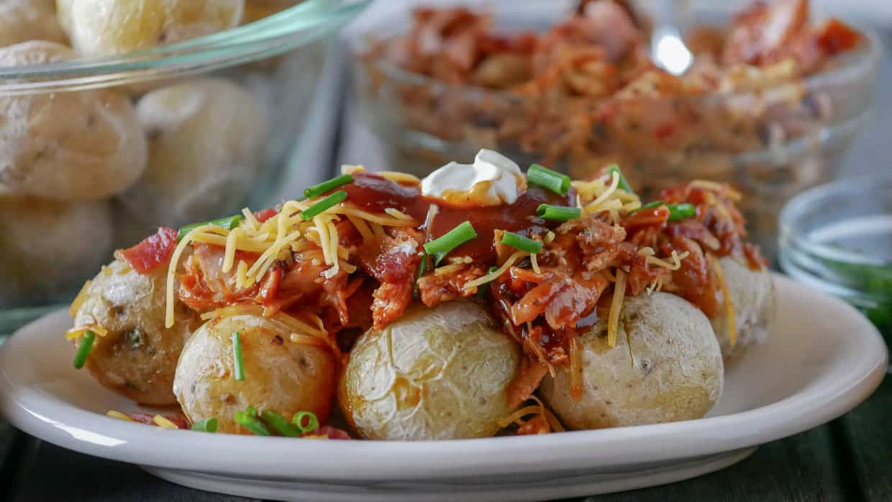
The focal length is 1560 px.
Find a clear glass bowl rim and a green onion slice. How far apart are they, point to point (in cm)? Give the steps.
Clear glass bowl rim: pixel (811, 82), depth ≈ 60.1 cm
Green onion slice: pixel (218, 222), depth ≈ 40.5 cm
Gap across the image ≈ 20.9 cm
Depth gap = 60.1 - 40.5 = 19.6 cm
Straight-line distance = √(gap across the image² + depth gap²) = √(20.9² + 19.6²) = 28.7 cm
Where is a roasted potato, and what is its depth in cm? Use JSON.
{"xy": [643, 367], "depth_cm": 38.5}
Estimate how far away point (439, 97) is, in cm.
60.9
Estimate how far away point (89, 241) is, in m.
0.497
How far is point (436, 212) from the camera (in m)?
0.394
